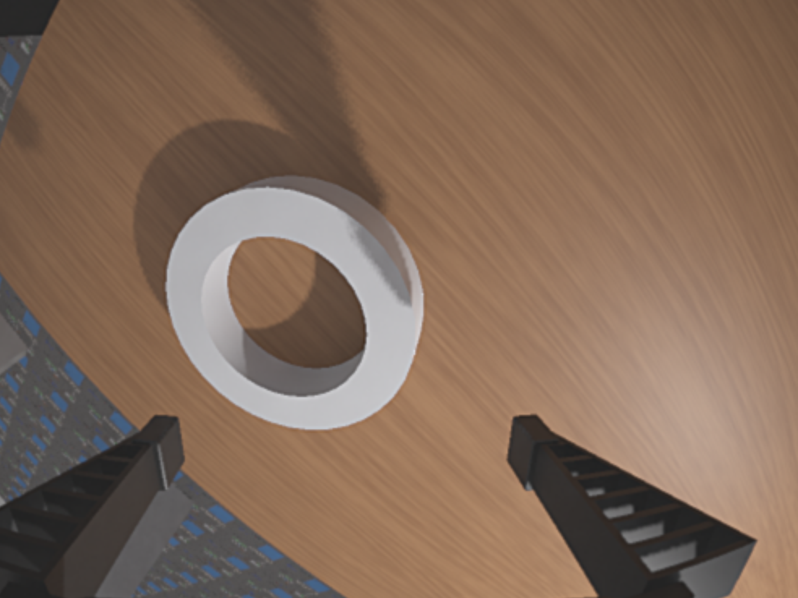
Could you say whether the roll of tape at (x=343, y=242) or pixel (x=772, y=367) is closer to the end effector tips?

The roll of tape

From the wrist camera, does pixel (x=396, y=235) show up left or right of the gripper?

Right

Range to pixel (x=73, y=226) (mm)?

About 236 mm

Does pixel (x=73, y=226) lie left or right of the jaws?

Left

